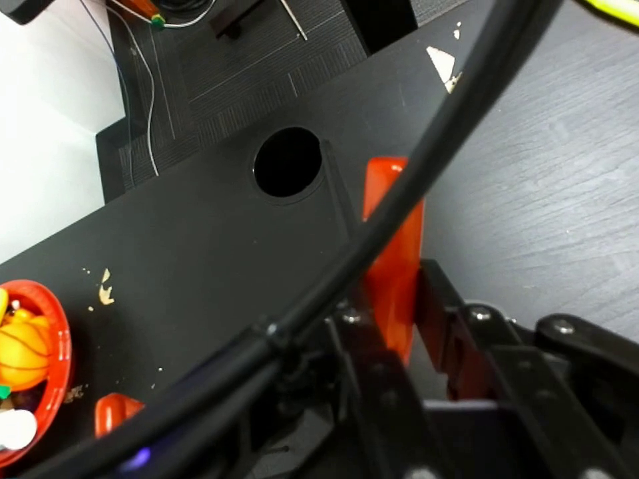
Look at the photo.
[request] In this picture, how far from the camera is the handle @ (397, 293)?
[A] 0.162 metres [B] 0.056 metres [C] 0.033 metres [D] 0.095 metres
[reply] [A]
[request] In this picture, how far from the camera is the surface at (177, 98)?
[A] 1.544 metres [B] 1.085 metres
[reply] [A]
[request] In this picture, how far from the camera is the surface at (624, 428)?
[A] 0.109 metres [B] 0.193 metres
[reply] [A]
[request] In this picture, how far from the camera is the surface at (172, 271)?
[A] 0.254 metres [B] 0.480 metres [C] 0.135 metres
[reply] [B]
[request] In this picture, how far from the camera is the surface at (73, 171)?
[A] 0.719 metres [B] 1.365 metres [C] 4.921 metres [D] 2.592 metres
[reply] [B]
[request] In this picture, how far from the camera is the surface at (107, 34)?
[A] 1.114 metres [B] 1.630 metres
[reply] [B]
